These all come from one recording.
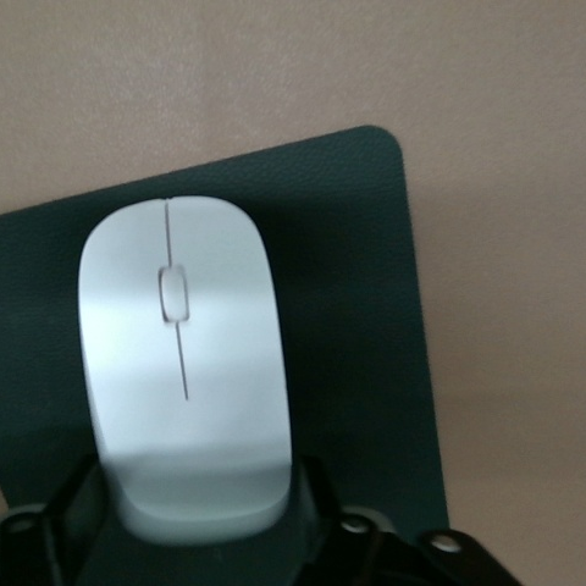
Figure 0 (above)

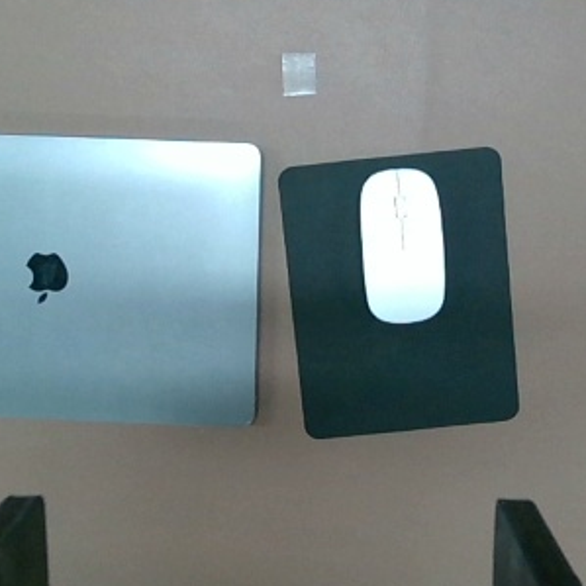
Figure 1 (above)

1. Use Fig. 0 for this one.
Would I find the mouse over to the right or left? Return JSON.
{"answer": "left"}
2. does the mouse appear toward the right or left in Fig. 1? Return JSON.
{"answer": "right"}
